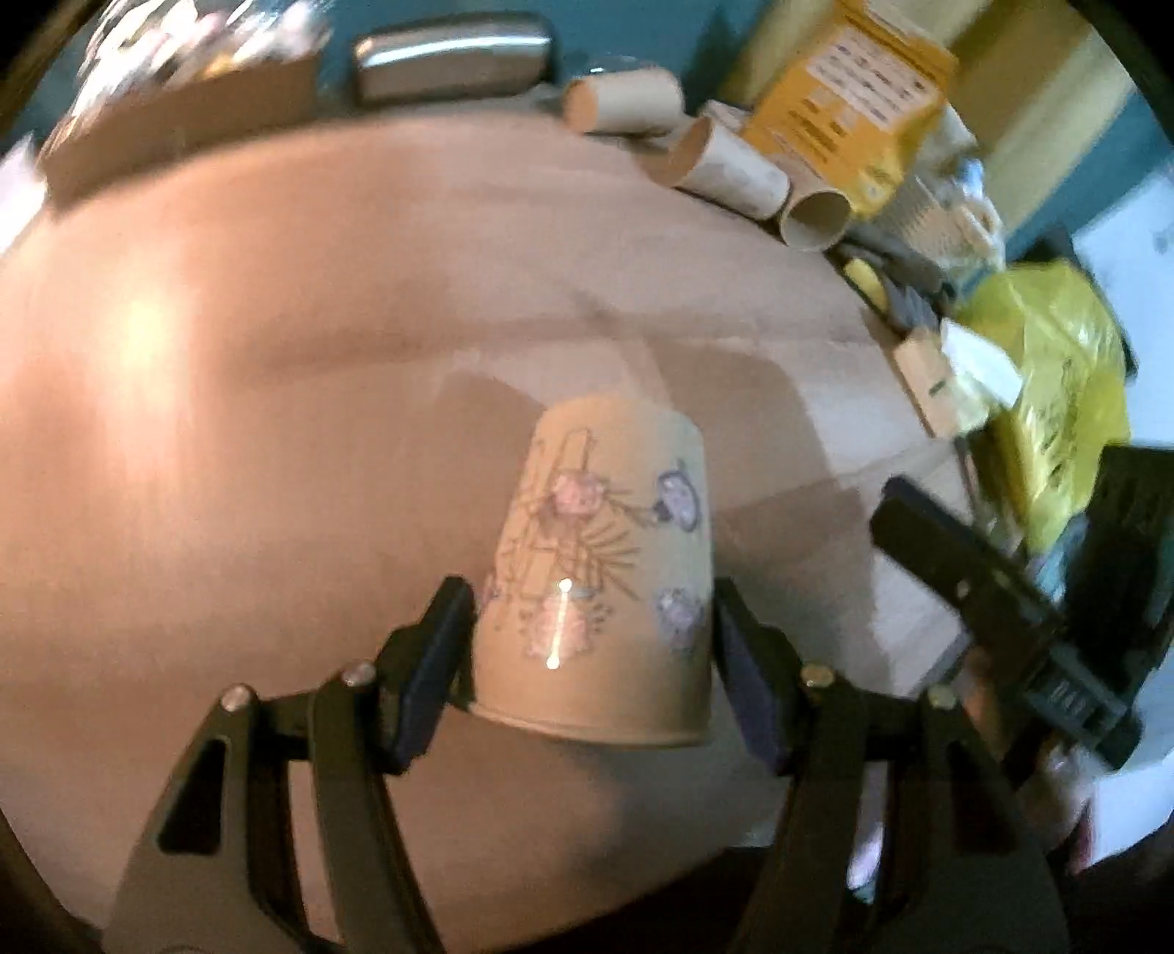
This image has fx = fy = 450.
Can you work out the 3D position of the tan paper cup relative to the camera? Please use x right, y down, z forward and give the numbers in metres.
(0.004, 0.020, 0.090)

